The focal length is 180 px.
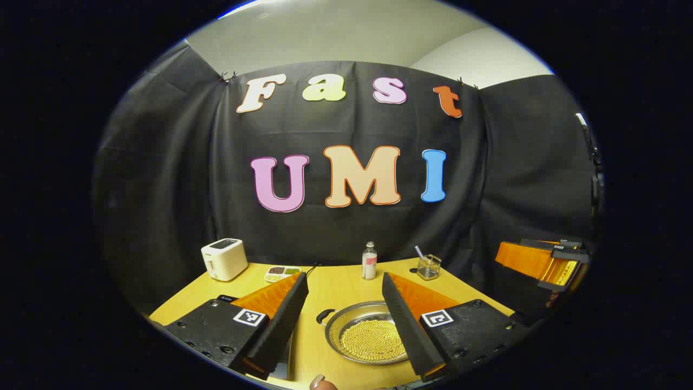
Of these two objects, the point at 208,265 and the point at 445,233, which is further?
the point at 445,233

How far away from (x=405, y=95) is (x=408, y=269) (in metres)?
0.983

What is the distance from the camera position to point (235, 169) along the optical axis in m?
0.739

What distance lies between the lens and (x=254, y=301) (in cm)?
7.7

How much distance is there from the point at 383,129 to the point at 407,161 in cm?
20.4

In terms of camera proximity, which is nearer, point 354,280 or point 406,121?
point 354,280

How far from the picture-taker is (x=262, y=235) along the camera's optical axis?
773mm

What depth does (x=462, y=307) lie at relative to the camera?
0.057 m

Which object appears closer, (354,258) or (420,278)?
(420,278)

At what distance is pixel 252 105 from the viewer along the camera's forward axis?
2.339 feet

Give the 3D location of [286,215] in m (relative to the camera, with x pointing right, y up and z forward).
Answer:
(-0.281, -0.084, 0.769)

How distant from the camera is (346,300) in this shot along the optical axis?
49.3 cm

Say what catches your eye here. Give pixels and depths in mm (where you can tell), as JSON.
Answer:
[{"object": "shallow steel pot", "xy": [346, 319], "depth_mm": 308}, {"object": "straw", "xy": [419, 252]}, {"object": "white toaster", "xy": [224, 259], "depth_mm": 516}, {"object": "wooden table", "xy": [335, 287], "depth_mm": 576}, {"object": "bottle", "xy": [369, 261], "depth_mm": 618}, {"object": "dark loop handle", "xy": [323, 316]}]

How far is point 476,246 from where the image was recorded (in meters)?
0.731

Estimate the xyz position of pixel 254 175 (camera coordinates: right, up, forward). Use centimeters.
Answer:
(-44.8, 13.3, 74.8)

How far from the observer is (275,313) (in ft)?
0.224

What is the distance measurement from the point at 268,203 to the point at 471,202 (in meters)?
1.027

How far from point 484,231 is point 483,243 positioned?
0.079m
